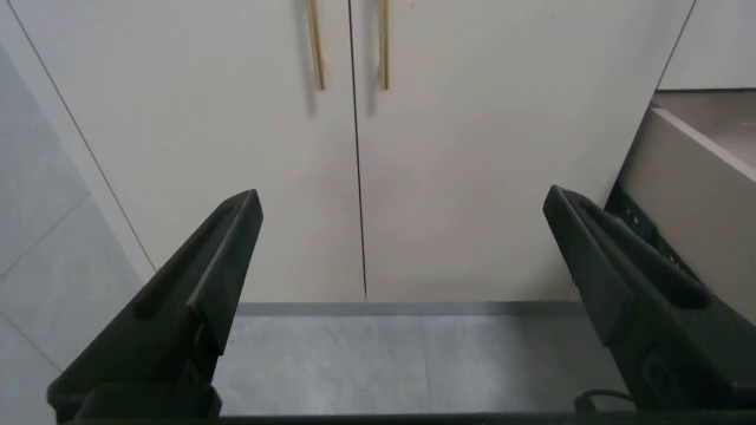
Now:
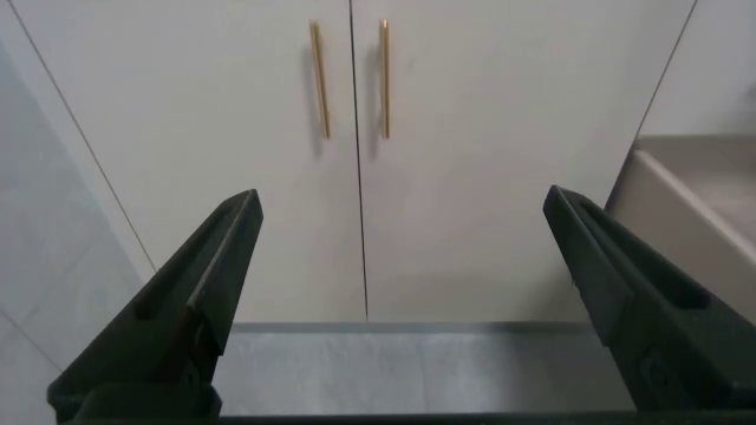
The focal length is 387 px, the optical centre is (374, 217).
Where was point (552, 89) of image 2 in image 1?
[565, 34]
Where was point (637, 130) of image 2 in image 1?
[655, 86]
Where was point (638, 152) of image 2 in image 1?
[657, 110]
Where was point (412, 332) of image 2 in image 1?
[414, 314]
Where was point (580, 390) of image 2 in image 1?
[590, 373]
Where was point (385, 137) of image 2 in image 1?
[384, 89]
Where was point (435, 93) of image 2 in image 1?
[438, 40]
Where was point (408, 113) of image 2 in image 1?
[409, 63]
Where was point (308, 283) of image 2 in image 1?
[304, 259]
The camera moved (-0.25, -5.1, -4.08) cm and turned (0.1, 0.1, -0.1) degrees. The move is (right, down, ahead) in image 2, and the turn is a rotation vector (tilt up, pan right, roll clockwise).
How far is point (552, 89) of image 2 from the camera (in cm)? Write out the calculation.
In image 1: (565, 34)
Lens distortion: small
Corrected for the turn = (565, 34) rotated by (-0.1, -0.1, 0.1) degrees = (564, 35)
Parallax in y = 35 - 89 = -54 px
Pixels from centre = 35 - 217 = -182 px
Depth = (focal length * move down - pixels from centre * move ahead) / parallax = (387 * (-5.1) - (-182) * (-4.08)) / (-54) = (-1973.7 - 742.56) / (-54) = -2716.26 / (-54) = 50.3 cm
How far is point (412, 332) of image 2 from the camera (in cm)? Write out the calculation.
In image 1: (414, 314)
Lens distortion: small
Corrected for the turn = (414, 314) rotated by (-0.1, -0.1, 0.1) degrees = (413, 315)
Parallax in y = 315 - 332 = -17 px
Pixels from centre = 315 - 217 = 98 px
Depth = (focal length * move down - pixels from centre * move ahead) / parallax = (387 * (-5.1) - 98 * (-4.08)) / (-17) = (-1973.7 - (-399.84)) / (-17) = -1573.86 / (-17) = 92.6 cm
